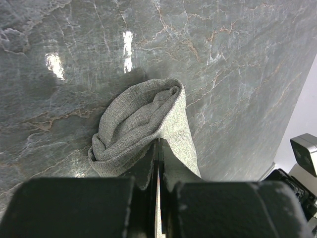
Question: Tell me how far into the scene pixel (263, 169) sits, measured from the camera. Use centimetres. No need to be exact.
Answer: Approximately 60 centimetres

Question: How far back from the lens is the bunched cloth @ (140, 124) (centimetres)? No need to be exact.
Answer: Approximately 13 centimetres

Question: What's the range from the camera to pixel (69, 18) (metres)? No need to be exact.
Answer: Approximately 0.10 metres

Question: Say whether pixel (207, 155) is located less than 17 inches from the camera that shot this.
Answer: Yes

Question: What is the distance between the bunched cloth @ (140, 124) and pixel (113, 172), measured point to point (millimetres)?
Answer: Approximately 35 millimetres

